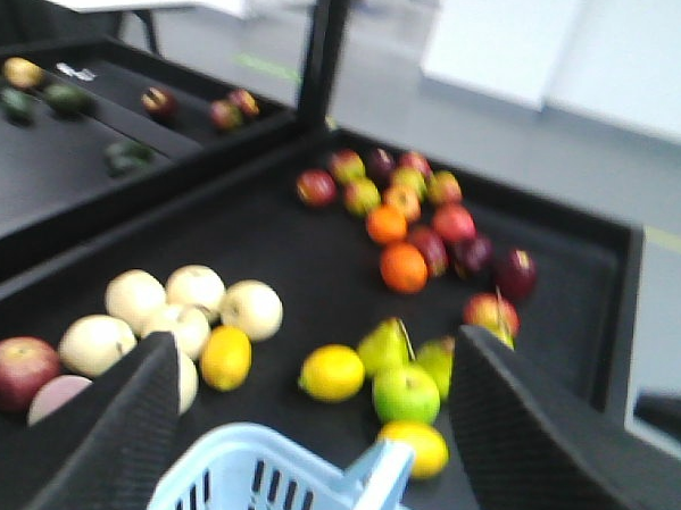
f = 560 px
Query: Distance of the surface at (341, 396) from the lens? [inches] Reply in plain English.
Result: From the lens, the surface at (341, 396) is about 28 inches away.
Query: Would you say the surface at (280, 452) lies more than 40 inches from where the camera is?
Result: No.
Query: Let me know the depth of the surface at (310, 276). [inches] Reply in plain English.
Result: The camera sees the surface at (310, 276) at a depth of 39 inches.
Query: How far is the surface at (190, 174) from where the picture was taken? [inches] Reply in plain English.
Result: The estimated depth of the surface at (190, 174) from the camera is 42 inches.
